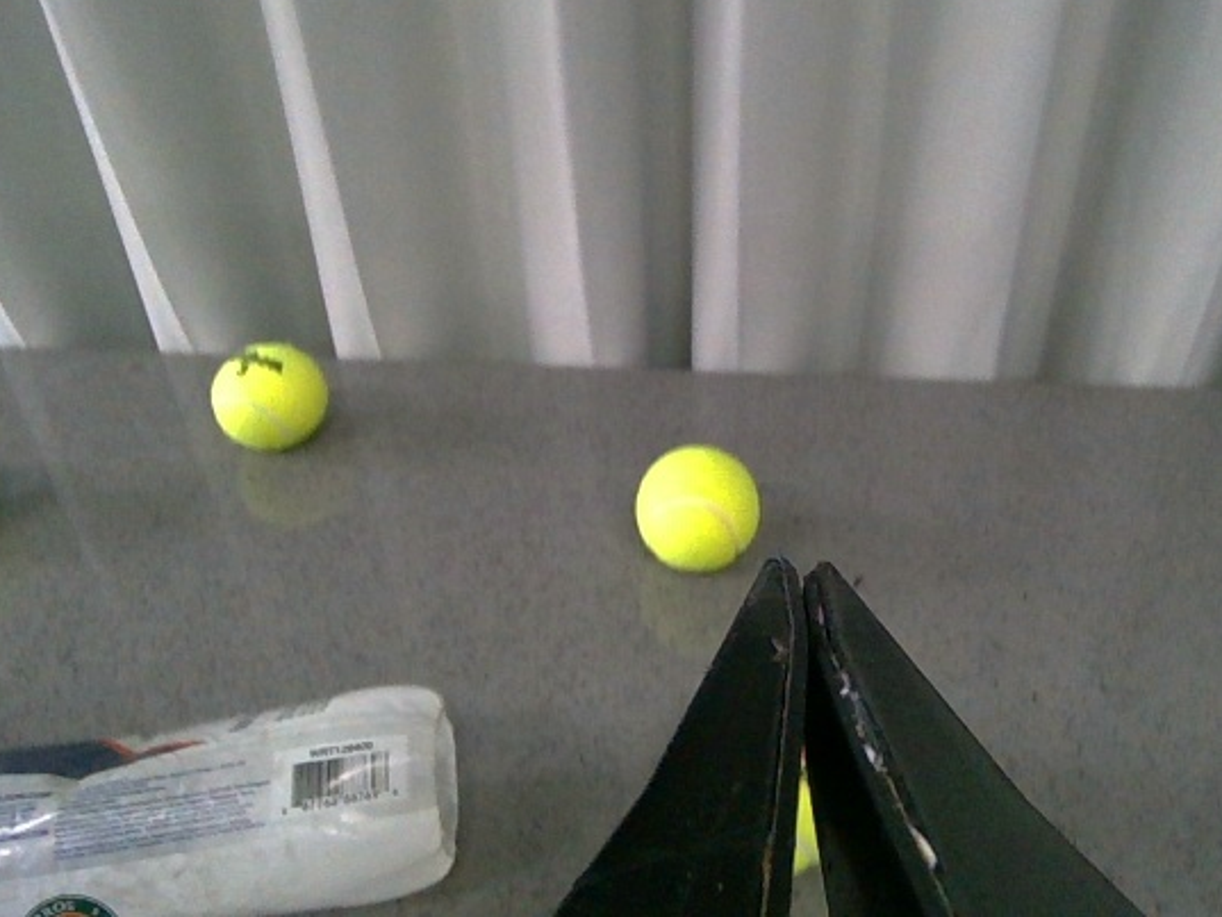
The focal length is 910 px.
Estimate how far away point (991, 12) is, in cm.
56.2
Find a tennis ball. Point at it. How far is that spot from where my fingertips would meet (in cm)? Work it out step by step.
Where the fingertips would meet: at (775, 585), depth ≈ 10.0 cm
Tennis ball: at (271, 392), depth ≈ 57.6 cm
Ahead = object depth − fingertip depth = 57.6 − 10.0 = 47.6 cm
Right of the fingertips ≈ -28.4 cm
Down from the fingertips ≈ -1.6 cm
Straight-line distance = √(ahead² + right² + down²) = √(47.6² + (-28.4)² + (-1.6)²) = 55.5 cm
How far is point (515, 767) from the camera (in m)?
0.40
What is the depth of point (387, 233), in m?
0.67
